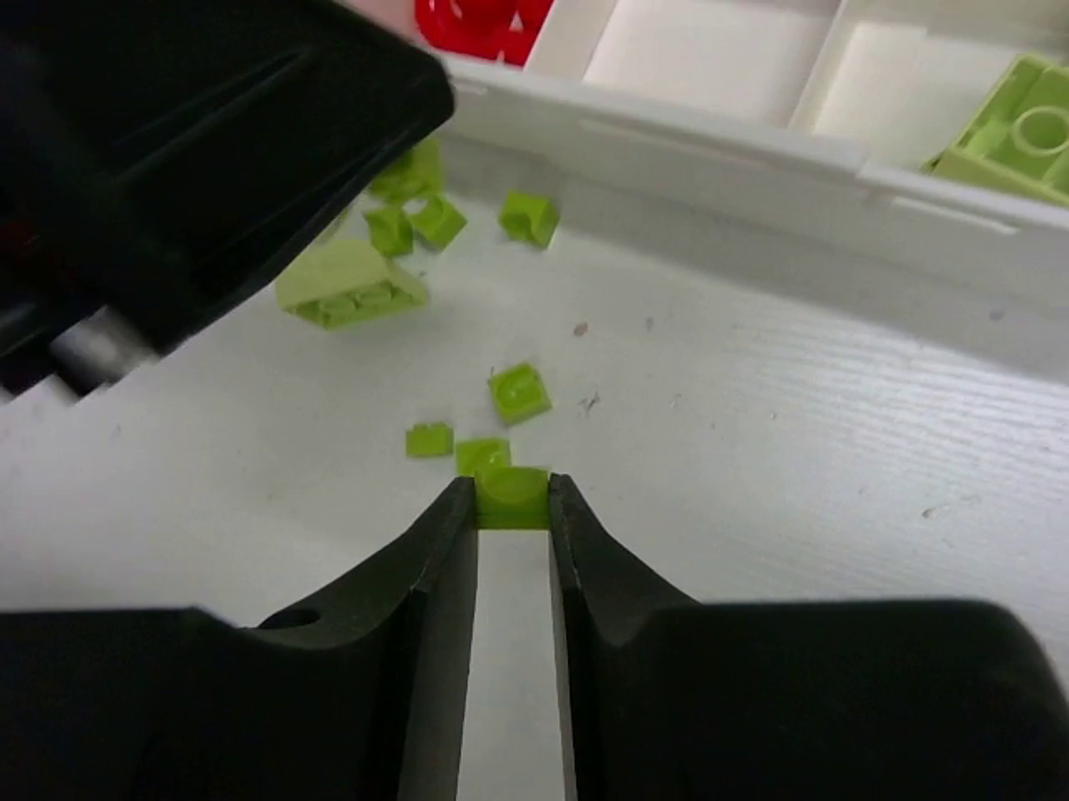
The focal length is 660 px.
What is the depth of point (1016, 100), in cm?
16.4
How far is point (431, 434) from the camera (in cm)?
24.2
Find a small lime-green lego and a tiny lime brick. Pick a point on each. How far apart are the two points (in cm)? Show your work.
Small lime-green lego: pixel (339, 284), depth: about 23.5 cm
Tiny lime brick: pixel (518, 391), depth: about 23.1 cm
Gap in the image plane: about 7.4 cm
Depth gap = 23.5 - 23.1 = 0.4 cm
Straight-line distance = sqrt(gap in the image plane^2 + depth gap^2) = sqrt(7.4^2 + 0.4^2) = 7.4 cm
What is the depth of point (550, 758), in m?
0.216
